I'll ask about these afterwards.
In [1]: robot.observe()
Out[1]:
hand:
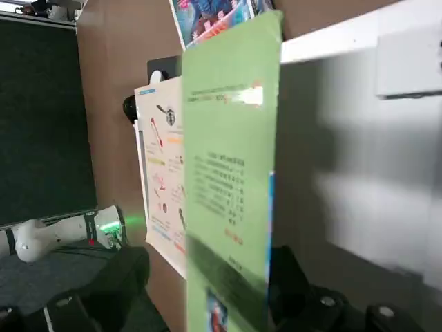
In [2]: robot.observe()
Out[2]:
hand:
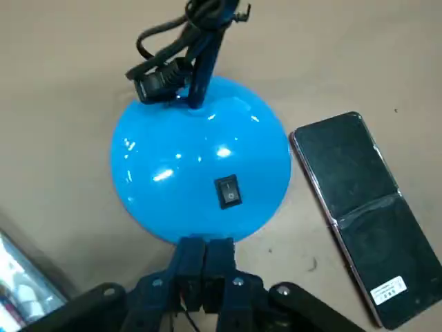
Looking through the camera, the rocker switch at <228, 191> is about 18.0 centimeters away.
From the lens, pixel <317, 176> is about 22.2 centimeters away.
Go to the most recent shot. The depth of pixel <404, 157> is 25.1 centimeters.
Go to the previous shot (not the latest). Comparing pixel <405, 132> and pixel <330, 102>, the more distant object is pixel <330, 102>.
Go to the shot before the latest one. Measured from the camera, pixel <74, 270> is 121.9 centimeters away.
